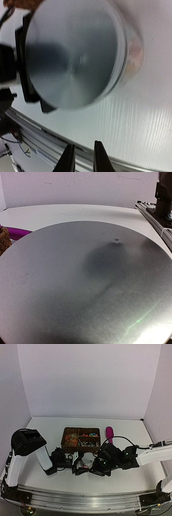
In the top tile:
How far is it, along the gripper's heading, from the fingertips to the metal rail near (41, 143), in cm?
14.0 centimeters
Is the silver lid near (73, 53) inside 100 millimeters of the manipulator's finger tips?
yep
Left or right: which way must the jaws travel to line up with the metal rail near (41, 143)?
left
